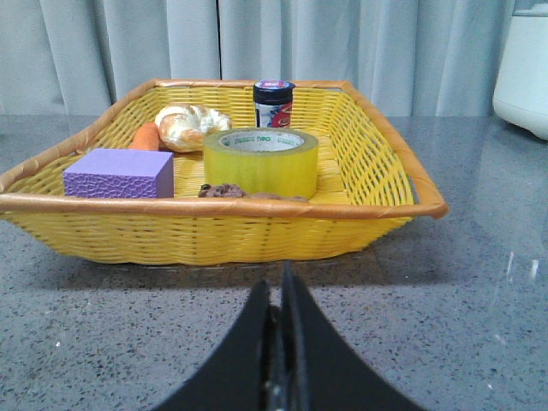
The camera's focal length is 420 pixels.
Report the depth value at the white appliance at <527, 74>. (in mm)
Approximately 590 mm.
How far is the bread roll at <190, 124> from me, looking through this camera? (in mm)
Approximately 495 mm.
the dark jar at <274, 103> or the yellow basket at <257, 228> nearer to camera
The yellow basket.
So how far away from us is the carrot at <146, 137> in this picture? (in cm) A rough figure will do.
Approximately 45 cm.
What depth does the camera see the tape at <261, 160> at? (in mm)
Approximately 357 mm.
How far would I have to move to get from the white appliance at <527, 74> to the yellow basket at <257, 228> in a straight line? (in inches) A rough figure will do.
Approximately 21 in.
